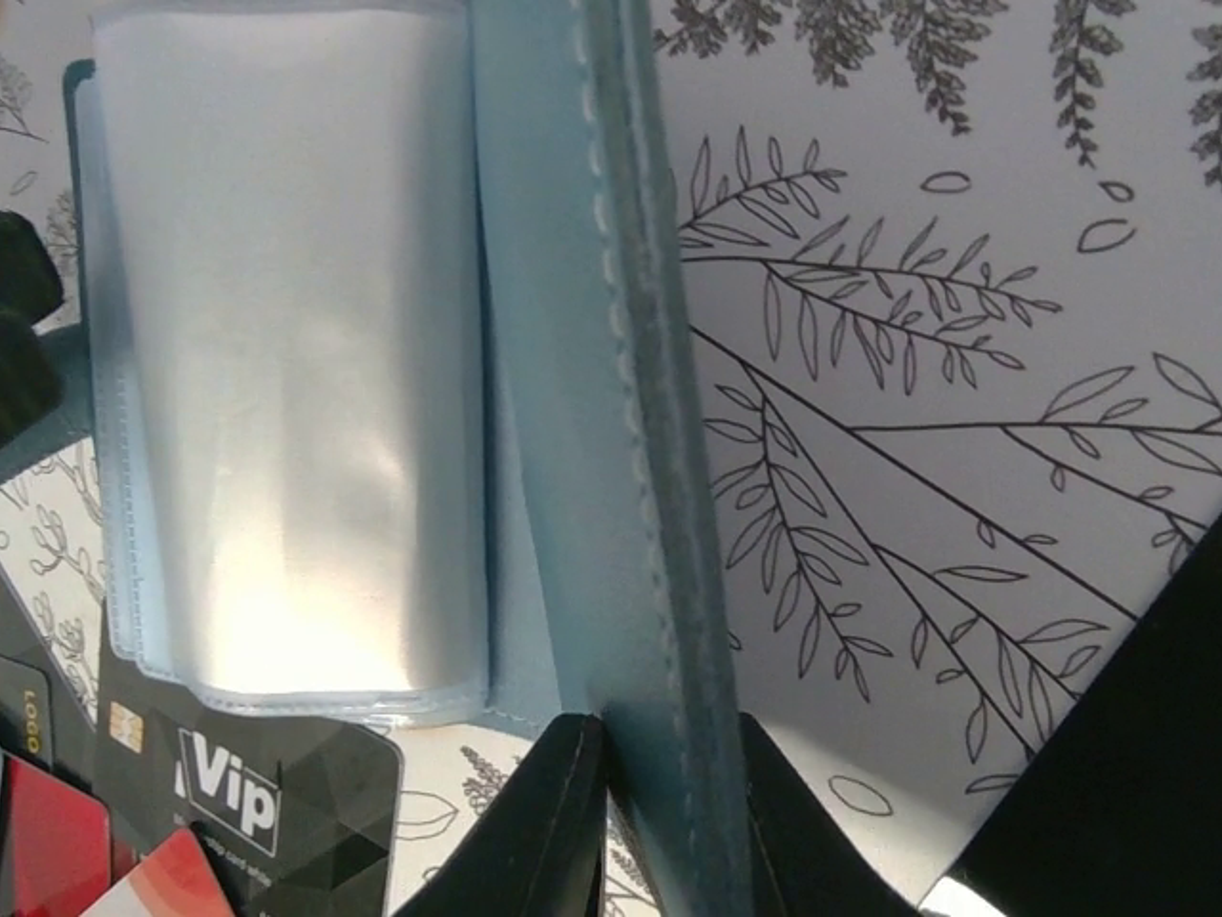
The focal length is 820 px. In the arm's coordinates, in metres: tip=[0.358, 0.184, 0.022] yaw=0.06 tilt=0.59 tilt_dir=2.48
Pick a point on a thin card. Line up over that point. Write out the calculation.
Thin card: at (0, 686)
Spot straight below the gripper: (665, 757)
Offset right in the picture ≈ -0.187 m
Offset up in the picture ≈ -0.023 m (measured parallel to the ground, though from here the point appears above the landing spot)
Picture right, in the arm's axes = (cos(yaw), sin(yaw)) = (cos(0.06), sin(0.06)) = (0.998, 0.060)
Picture up, in the arm's axes = (-sin(yaw), cos(yaw)) = (-0.060, 0.998)
Move = offset right · picture right + offset up · picture up = -0.187 · (0.998, 0.060) + (-0.023) · (-0.060, 0.998) = (-0.185, -0.034) m
New position = tip + move = (0.358, 0.184) + (-0.185, -0.034) = (0.173, 0.150) m
Distance to move = √((-0.185)² + (-0.034)²) = 0.188 m
Lined up before the move (within 0.02 m)? 0.188 ≥ 0.02, so no
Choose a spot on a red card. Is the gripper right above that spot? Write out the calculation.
Red card: at (52, 879)
Spot straight below the gripper: (665, 757)
Offset right in the picture ≈ -0.168 m
Offset up in the picture ≈ -0.066 m
Picture right, in the arm's axes = (cos(yaw), sin(yaw)) = (cos(0.06), sin(0.06)) = (0.998, 0.060)
Picture up, in the arm's axes = (-sin(yaw), cos(yaw)) = (-0.060, 0.998)
Move = offset right · picture right + offset up · picture up = -0.168 · (0.998, 0.060) + (-0.066) · (-0.060, 0.998) = (-0.164, -0.076) m
New position = tip + move = (0.358, 0.184) + (-0.164, -0.076) = (0.194, 0.108) m
Distance to move = √((-0.164)² + (-0.076)²) = 0.181 m
Lined up (within 0.02 m)? 0.181 ≥ 0.02, so no
